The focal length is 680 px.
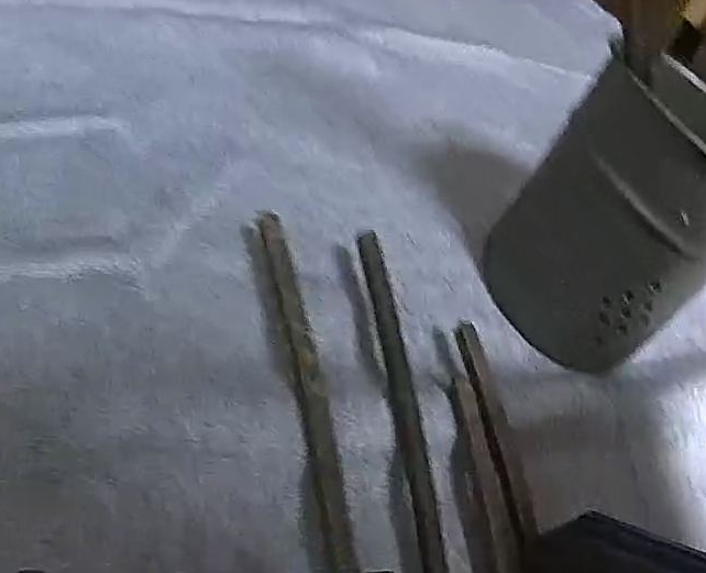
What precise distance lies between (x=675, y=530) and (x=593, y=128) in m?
0.139

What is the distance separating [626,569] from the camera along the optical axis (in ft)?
0.460

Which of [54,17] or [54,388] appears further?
[54,17]

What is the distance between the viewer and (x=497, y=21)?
46.8cm

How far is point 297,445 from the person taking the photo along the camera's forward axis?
17.4 centimetres

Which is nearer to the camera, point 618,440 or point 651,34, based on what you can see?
point 651,34

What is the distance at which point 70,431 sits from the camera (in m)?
0.151

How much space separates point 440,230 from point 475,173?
0.181ft

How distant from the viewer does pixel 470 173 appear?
0.985 feet

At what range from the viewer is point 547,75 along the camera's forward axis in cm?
43.2

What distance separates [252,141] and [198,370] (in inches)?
4.34

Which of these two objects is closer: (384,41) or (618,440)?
(618,440)

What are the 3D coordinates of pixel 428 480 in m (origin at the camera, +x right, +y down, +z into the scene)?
(0.022, 0.051, 0.178)

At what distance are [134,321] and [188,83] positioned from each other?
0.130 meters

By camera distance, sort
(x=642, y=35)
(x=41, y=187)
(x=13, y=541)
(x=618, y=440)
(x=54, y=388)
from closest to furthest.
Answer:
(x=13, y=541)
(x=54, y=388)
(x=642, y=35)
(x=41, y=187)
(x=618, y=440)

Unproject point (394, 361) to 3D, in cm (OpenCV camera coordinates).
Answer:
(1.2, 2.2, 19.9)

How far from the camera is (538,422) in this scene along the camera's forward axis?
0.708ft

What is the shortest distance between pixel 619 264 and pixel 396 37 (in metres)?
0.220

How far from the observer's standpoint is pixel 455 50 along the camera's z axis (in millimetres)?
394

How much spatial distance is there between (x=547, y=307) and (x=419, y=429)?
0.073 metres

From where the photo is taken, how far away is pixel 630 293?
0.212 meters

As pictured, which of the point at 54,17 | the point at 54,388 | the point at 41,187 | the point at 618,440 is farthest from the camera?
the point at 54,17

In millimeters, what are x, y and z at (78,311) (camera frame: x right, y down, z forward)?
(-75, 6, 175)
